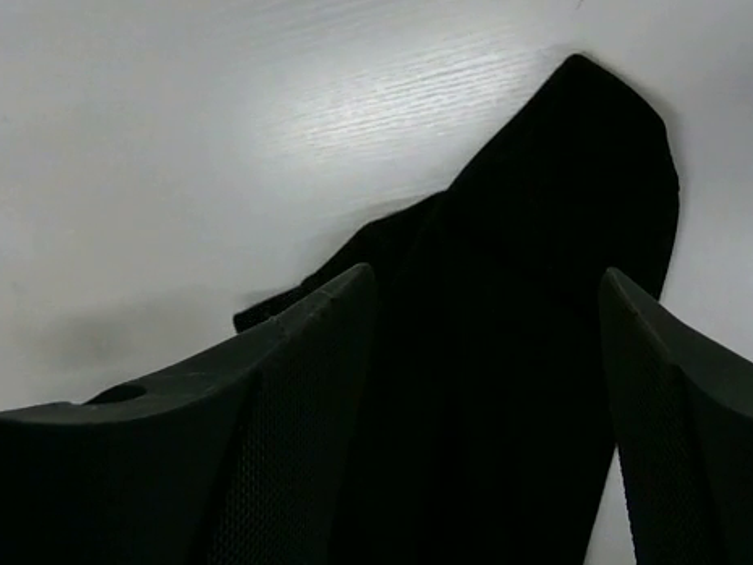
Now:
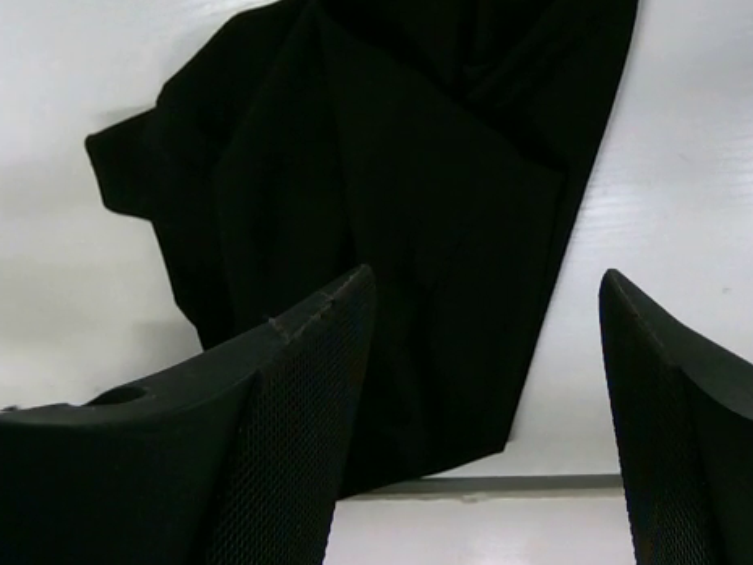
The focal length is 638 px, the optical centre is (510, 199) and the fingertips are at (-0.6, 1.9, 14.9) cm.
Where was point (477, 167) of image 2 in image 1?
[556, 339]
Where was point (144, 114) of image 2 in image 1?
[284, 294]
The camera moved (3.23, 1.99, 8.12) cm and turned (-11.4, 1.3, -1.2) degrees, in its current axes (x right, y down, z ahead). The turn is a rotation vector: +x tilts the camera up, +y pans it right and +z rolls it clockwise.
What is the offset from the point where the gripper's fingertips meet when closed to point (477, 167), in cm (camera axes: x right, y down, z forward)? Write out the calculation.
Match in image 1: (556, 339)
Lens distortion: small
With the camera's turn undone = (556, 339) rotated by (11.4, -1.3, 1.2) degrees = (539, 211)
Disparity in x = 539 − 477 = 62 px
Pixels from centre = 539 − 510 = 29 px
Depth = (focal length × move right − pixels from centre × move ahead) / disparity = (638 × 3.23 − 29 × 8.12) / 62 = (2060.74 − 235.48) / 62 = 1825.26 / 62 = 29.4 cm
Right of the camera = (x − centre x) × depth / focal length = (477 − 510) × 29.4 / 638 = -1.5 cm
Down from the camera = (y − centre y) × depth / focal length = (167 − 199) × 29.4 / 638 = -1.5 cm
Offset = (right, down, depth) − fingertips = (-1.5, -1.5, 29.4) − (-0.6, 1.9, 14.9) = (-0.9, -3.4, 14.5) cm
Would closing now pinch that exact spot? no
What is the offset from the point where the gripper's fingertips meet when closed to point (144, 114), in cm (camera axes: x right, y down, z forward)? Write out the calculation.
Match in image 1: (284, 294)
Lens distortion: small
With the camera's turn undone = (284, 294) rotated by (11.4, -1.3, 1.2) degrees = (269, 162)
Disparity in x = 269 − 144 = 125 px
Pixels from centre = 269 − 510 = -241 px
Depth = (focal length × move right − pixels from centre × move ahead) / disparity = (638 × 3.23 − (-241) × 8.12) / 125 = (2060.74 − (-1956.92)) / 125 = 4017.66 / 125 = 32.1 cm
Right of the camera ≈ -18.6 cm
Down from the camera ≈ -4.4 cm
Offset = (right, down, depth) − fingertips = (-18.6, -4.4, 32.1) − (-0.6, 1.9, 14.9) = (-18.0, -6.3, 17.2) cm
Would closing now pinch that exact spot? no
